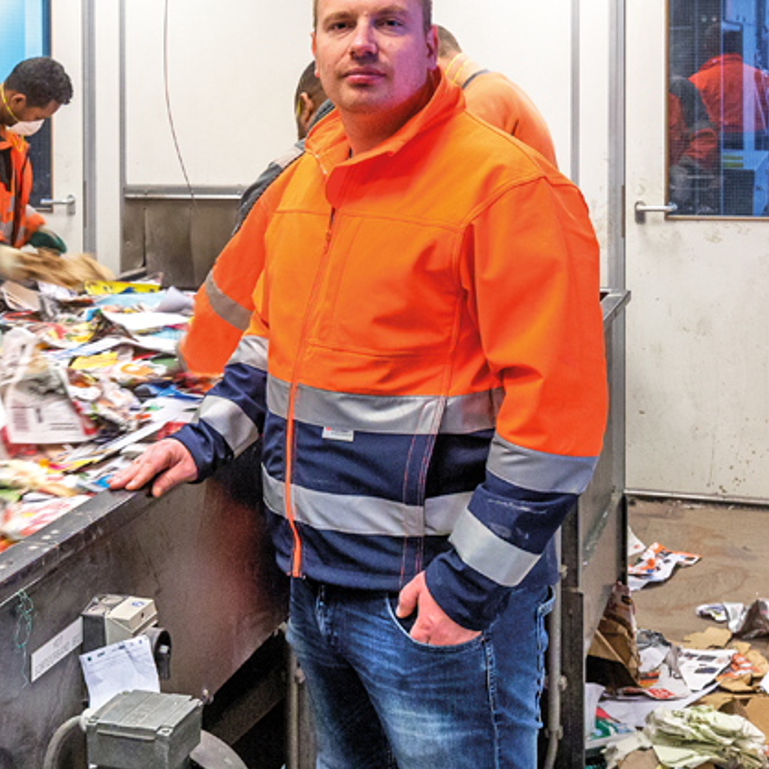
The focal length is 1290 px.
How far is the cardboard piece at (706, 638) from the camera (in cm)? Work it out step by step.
Opposite edges: (684, 638), (731, 636)
Actual span ≈ 14.1 cm
Apparent span = √((731 - 684)² + (638 - 636)²) = 47 px
Distance from the camera = focal length × actual span / apparent span = 1290 × 14.1 / 47 = 387.0 cm
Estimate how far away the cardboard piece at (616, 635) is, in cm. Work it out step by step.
Opposite edges: (616, 583), (615, 688)
Actual span ≈ 29.2 cm
Apparent span = √((616 - 615)² + (688 - 583)²) = 105 px
Distance from the camera = focal length × actual span / apparent span = 1290 × 29.2 / 105 = 358.7 cm
